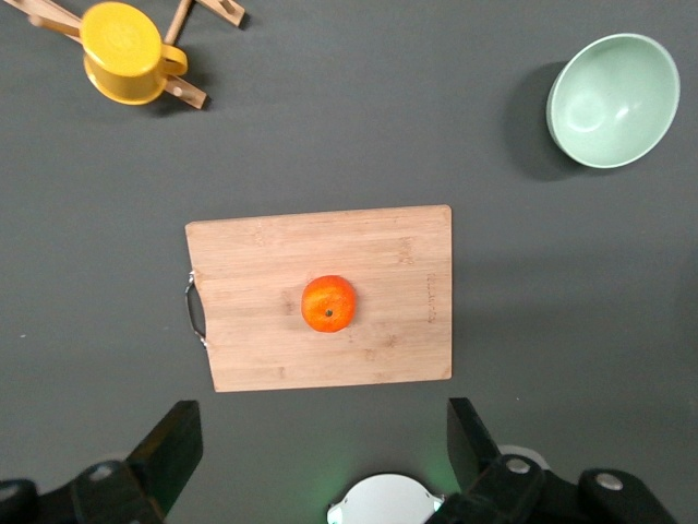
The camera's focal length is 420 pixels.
Prompt: Is there an orange in view?
Response: yes

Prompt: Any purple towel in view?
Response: no

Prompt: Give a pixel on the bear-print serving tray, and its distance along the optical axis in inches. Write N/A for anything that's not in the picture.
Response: N/A

